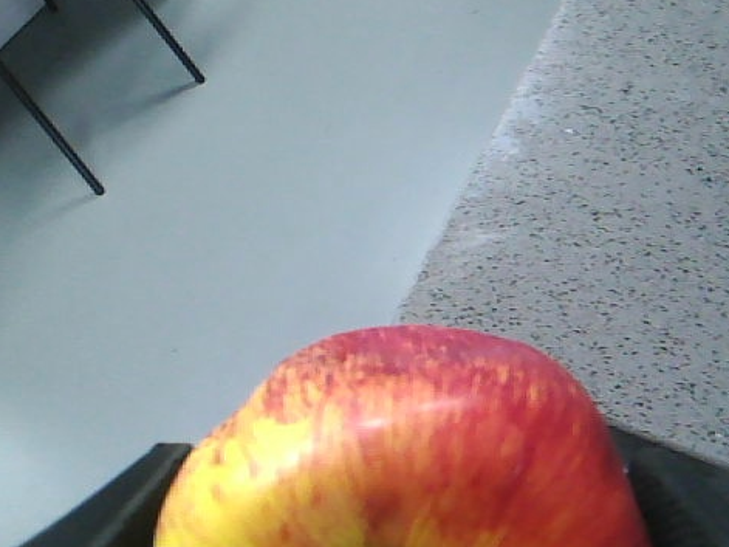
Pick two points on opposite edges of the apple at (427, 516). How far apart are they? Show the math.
True size ≈ 6.0 cm
Edge pixels: (160, 516), (640, 516)
Size in the image = 640 − 160 = 480 px
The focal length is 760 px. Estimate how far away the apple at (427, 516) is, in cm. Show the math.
Distance = focal length × true size / size in the image = 760 × 6.0 / 480 = 9.5 cm
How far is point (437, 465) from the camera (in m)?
0.088
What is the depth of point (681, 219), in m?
0.343
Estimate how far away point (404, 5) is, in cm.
179.4
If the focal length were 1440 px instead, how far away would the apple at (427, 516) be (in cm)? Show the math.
Distance = focal length × true size / size in the image = 1440 × 6.0 / 480 = 18.0 cm
